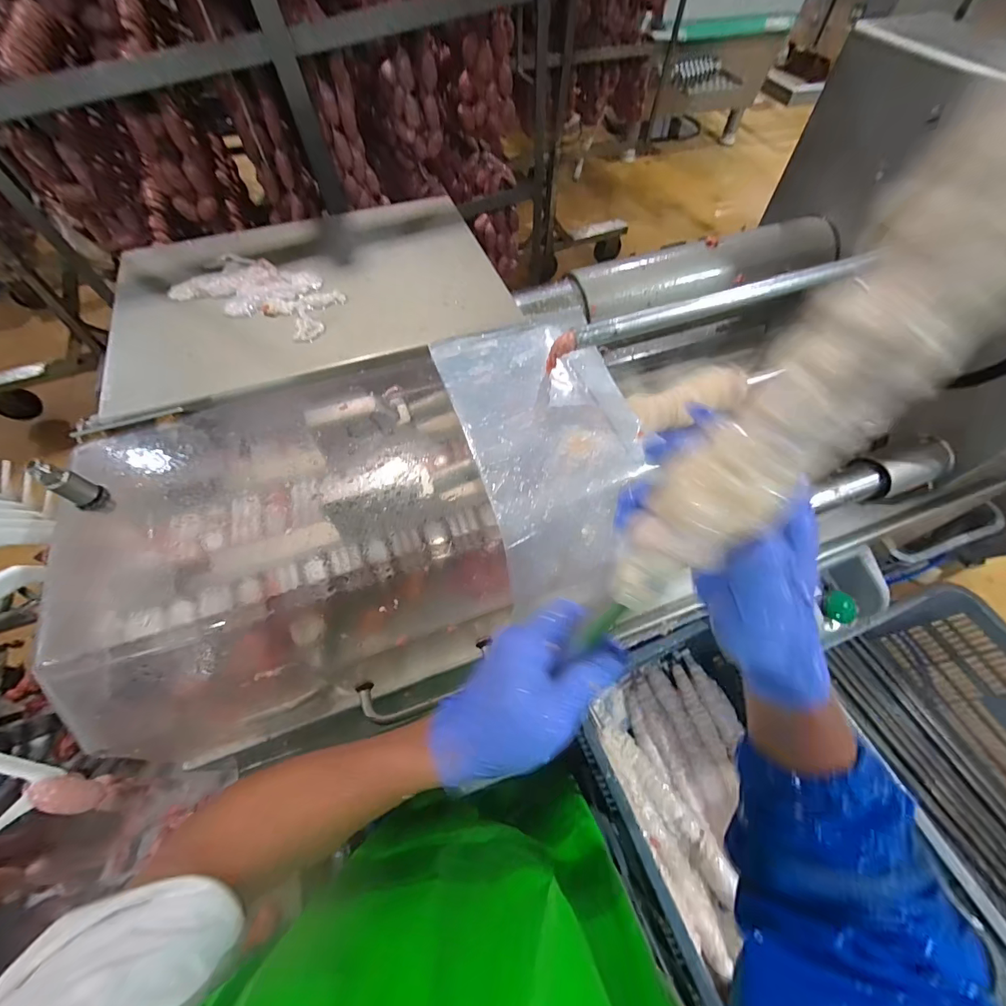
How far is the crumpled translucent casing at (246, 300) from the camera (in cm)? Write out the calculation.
Endpoints: (174, 285), (322, 334)
Physical size ~ 20.4 cm
Size in pixels = sqrt((322 - 174)**2 + (334 - 285)**2) = 156 px
Focal length ~ 430 px
Depth = focal length * physical size / size in pixels = 430 * 20.4 / 156 = 56.2 cm
